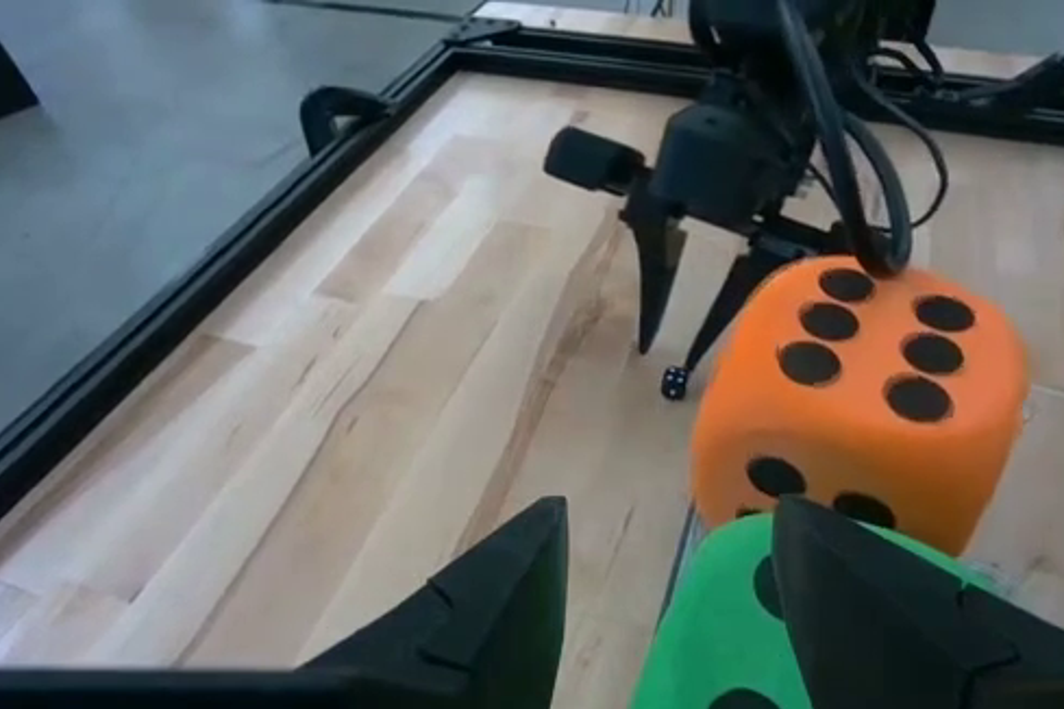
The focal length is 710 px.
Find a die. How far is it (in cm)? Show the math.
Pixel: (858, 414)
Endpoints: (711, 385), (1020, 418)
Size in the image = sqrt((1020 - 711)**2 + (418 - 385)**2) = 311 px
Real size ~ 8.0 cm
Distance from the camera = focal length * real size / size in the image = 710 * 8.0 / 311 = 18.3 cm
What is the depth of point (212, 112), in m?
2.671
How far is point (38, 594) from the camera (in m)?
0.326
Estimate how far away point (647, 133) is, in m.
0.605
